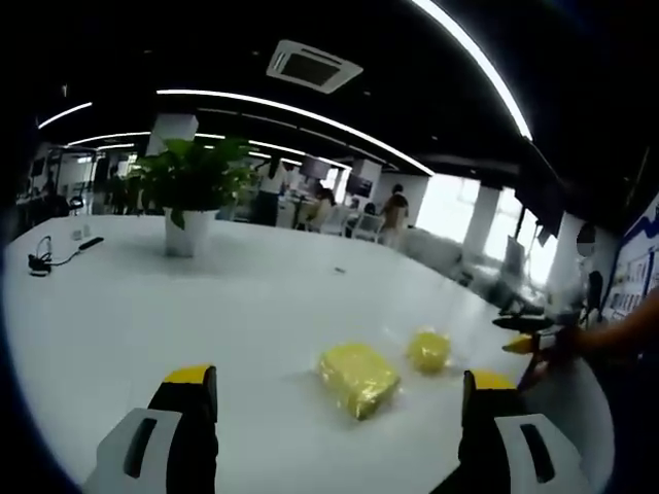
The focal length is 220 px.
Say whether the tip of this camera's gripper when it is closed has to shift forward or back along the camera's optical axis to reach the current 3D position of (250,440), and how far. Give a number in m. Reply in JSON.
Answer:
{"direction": "forward", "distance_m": 0.023}

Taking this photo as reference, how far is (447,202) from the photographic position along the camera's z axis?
4812 millimetres

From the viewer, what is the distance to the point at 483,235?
13.471 ft

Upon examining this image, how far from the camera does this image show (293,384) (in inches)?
9.42

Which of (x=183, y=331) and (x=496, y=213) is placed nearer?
(x=183, y=331)

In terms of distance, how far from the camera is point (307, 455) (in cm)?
15.1

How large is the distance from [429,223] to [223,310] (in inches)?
219.34

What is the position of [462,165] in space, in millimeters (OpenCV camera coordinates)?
(2664, -2276, 3821)

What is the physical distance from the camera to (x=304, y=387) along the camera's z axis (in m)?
0.240

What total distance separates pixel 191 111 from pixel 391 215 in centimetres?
506.0

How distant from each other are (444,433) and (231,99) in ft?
16.740

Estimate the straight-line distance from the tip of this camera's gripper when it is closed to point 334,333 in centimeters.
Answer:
25.4

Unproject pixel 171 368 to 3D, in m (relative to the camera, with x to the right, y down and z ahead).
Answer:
(-0.203, 0.119, 0.183)

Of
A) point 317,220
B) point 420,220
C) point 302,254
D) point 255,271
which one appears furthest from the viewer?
point 420,220

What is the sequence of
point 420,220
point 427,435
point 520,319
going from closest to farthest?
point 427,435
point 520,319
point 420,220

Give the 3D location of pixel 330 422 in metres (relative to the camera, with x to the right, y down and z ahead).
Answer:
(-0.012, 0.169, 0.198)

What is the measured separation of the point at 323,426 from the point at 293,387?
2.53 inches

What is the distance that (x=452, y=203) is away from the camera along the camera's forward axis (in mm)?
4713

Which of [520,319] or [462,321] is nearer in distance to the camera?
[520,319]

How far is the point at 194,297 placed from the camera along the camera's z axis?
0.333 meters

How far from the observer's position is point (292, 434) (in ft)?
0.560

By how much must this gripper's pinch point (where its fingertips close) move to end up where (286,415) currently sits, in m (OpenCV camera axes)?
(-0.055, 0.107, 0.068)

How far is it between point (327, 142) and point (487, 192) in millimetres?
4297

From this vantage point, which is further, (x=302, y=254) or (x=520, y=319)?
(x=302, y=254)

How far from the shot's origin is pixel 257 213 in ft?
8.771

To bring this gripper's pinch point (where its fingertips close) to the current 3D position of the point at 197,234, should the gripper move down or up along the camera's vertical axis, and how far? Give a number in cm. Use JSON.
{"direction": "up", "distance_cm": 14.1}

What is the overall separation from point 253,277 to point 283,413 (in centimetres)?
35.8
